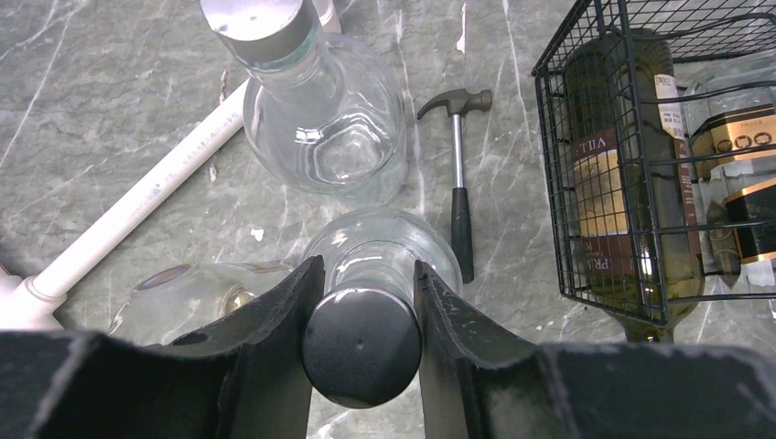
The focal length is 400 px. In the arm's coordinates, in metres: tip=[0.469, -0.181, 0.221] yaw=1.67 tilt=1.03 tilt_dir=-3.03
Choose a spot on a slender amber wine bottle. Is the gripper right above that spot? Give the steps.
Slender amber wine bottle: pixel (607, 177)
Going straight down, the gripper lands at: (370, 268)
Offset right in the picture ≈ 0.156 m
Offset up in the picture ≈ 0.067 m
Picture right, in the arm's axes = (cos(yaw), sin(yaw)) = (cos(1.67), sin(1.67)) = (-0.099, 0.995)
Picture up, in the arm's axes = (-sin(yaw), cos(yaw)) = (-0.995, -0.099)
Move = offset right × picture right + offset up × picture up = 0.156 × (-0.099, 0.995) + 0.067 × (-0.995, -0.099) = (-0.082, 0.149) m
New position = tip + move = (0.469, -0.181) + (-0.082, 0.149) = (0.387, -0.032) m
Length of the move = √((-0.082)² + 0.149²) = 0.170 m
Lined up (within 0.02 m)? 0.170 ≥ 0.02, so no
